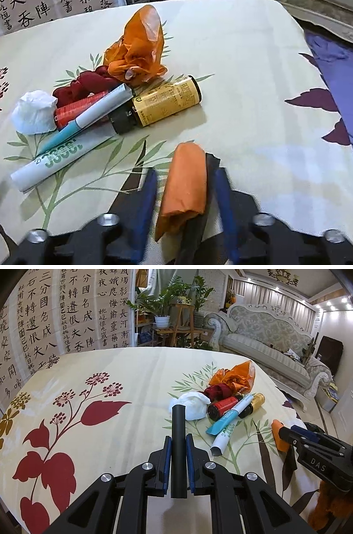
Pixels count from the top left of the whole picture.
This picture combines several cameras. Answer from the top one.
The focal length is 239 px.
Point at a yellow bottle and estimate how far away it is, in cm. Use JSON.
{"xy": [164, 100], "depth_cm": 17.6}
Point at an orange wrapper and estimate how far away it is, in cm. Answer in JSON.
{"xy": [185, 194], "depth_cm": 10.8}
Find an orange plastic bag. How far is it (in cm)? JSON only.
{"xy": [140, 47], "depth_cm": 18.0}
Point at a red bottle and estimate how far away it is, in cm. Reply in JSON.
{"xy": [77, 110], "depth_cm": 17.6}
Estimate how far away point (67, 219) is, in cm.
13.4
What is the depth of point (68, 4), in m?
0.940
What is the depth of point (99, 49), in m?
0.289
